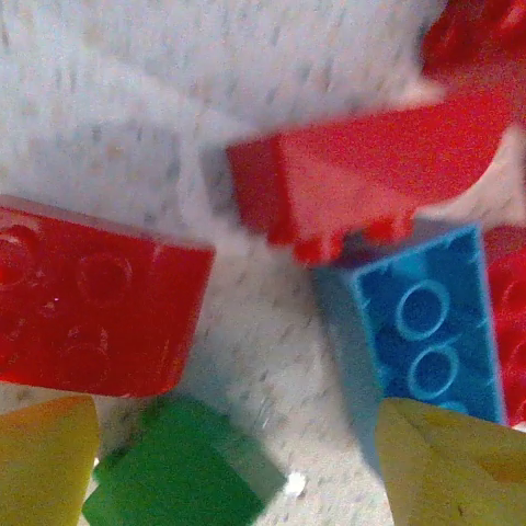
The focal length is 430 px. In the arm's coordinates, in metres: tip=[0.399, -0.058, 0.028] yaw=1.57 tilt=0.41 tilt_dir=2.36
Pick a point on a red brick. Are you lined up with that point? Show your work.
Red brick: pixel (77, 295)
Spot straight below the gripper: (217, 385)
Error right in the picture ≈ -0.031 m
Error up in the picture ≈ 0.031 m
Picture right, in the arm's axes = (cos(yaw), sin(yaw)) = (cos(1.57), sin(1.57)) = (0.001, 1.000)
Picture up, in the arm's axes = (-sin(yaw), cos(yaw)) = (-1.000, 0.001)
Move = error right × picture right + error up × picture up = -0.031 × (0.001, 1.000) + 0.031 × (-1.000, 0.001) = (-0.031, -0.031) m
New position = tip + move = (0.399, -0.058) + (-0.031, -0.031) = (0.368, -0.089) m
Length of the move = √((-0.031)² + (-0.031)²) = 0.044 m
Lined up (within 0.02 m)? 0.044 ≥ 0.02, so no
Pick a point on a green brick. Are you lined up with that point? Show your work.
Green brick: pixel (182, 470)
Spot straight below the gripper: (217, 385)
Error right in the picture ≈ -0.013 m
Error up in the picture ≈ -0.009 m
Picture right, in the arm's axes = (cos(yaw), sin(yaw)) = (cos(1.57), sin(1.57)) = (0.001, 1.000)
Picture up, in the arm's axes = (-sin(yaw), cos(yaw)) = (-1.000, 0.001)
Move = error right × picture right + error up × picture up = -0.013 × (0.001, 1.000) + (-0.009) × (-1.000, 0.001) = (0.009, -0.013) m
New position = tip + move = (0.399, -0.058) + (0.009, -0.013) = (0.408, -0.071) m
Length of the move = √(0.009² + (-0.013)²) = 0.016 m
Lined up (within 0.02 m)? 0.016 < 0.02, so yes
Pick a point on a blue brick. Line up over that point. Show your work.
Blue brick: pixel (422, 324)
Spot straight below the gripper: (217, 385)
Error right in the picture ≈ 0.045 m
Error up in the picture ≈ 0.018 m
Picture right, in the arm's axes = (cos(yaw), sin(yaw)) = (cos(1.57), sin(1.57)) = (0.001, 1.000)
Picture up, in the arm's axes = (-sin(yaw), cos(yaw)) = (-1.000, 0.001)
Move = error right × picture right + error up × picture up = 0.045 × (0.001, 1.000) + 0.018 × (-1.000, 0.001) = (-0.018, 0.045) m
New position = tip + move = (0.399, -0.058) + (-0.018, 0.045) = (0.381, -0.013) m
Length of the move = √((-0.018)² + 0.045²) = 0.048 m
Lined up before moving (within 0.02 m)? 0.048 ≥ 0.02, so no
